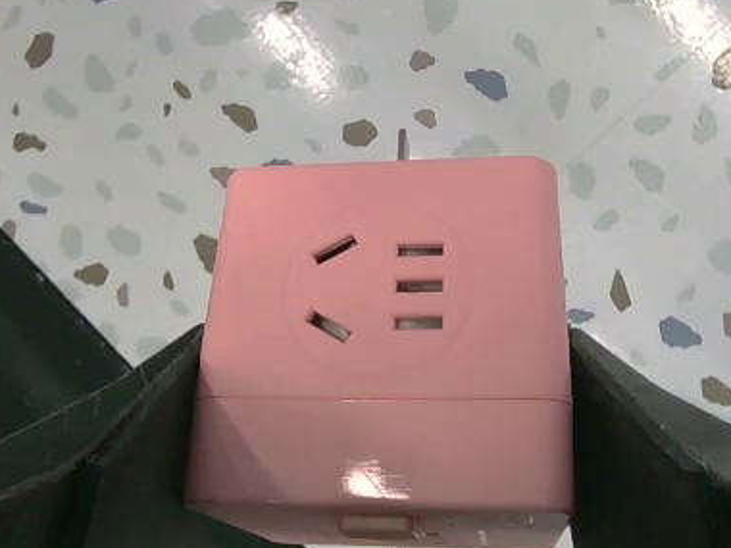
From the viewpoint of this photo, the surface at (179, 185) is 0.37 m away.
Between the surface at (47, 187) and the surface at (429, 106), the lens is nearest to the surface at (429, 106).
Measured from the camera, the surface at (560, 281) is 0.12 m away.
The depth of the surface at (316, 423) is 0.12 m.
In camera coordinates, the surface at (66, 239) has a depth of 0.40 m.
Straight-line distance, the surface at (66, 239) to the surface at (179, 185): 0.07 m.
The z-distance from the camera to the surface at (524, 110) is 0.31 m.
